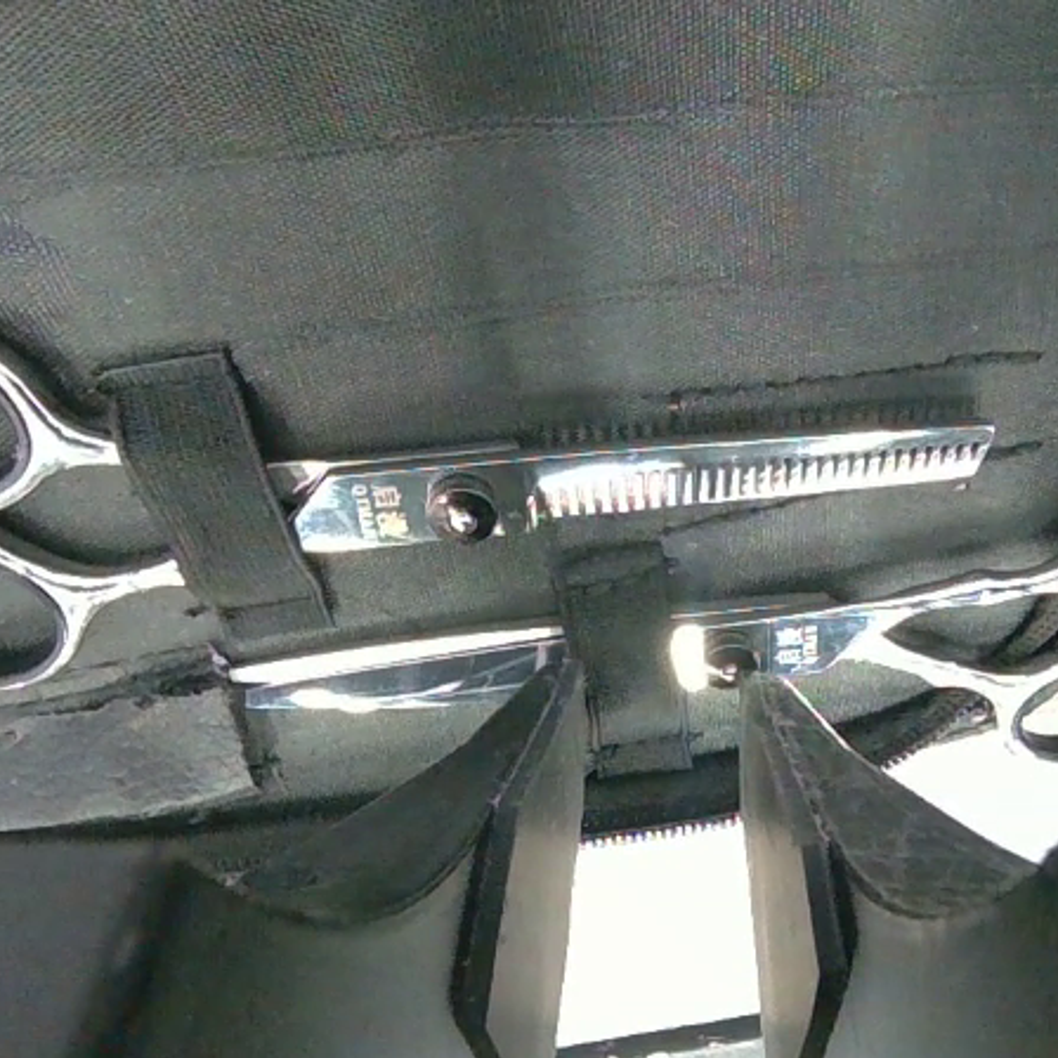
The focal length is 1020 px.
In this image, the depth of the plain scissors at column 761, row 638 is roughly 15 cm.
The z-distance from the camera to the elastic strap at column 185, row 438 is 12 cm.
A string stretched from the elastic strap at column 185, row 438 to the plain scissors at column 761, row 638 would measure 8 cm.
